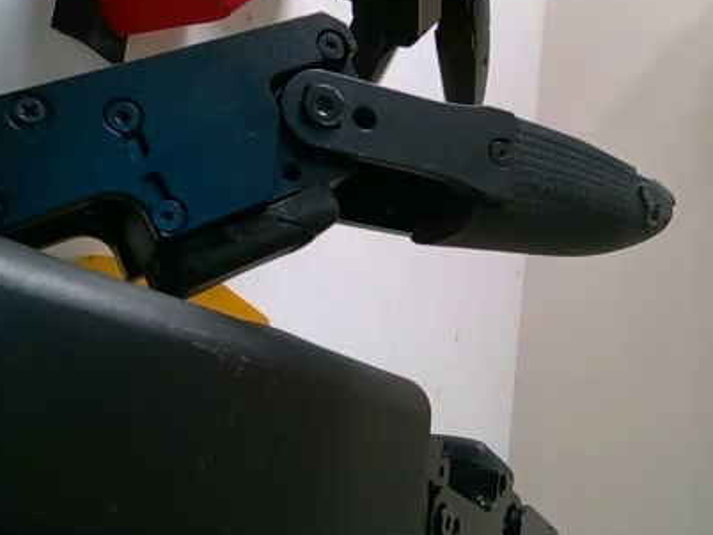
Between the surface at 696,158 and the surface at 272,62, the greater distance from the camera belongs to the surface at 696,158.
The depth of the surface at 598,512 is 24 inches.
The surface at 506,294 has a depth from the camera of 23 inches.
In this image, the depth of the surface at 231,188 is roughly 3 inches.
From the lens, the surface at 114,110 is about 3 inches away.
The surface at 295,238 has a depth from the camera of 3 inches.
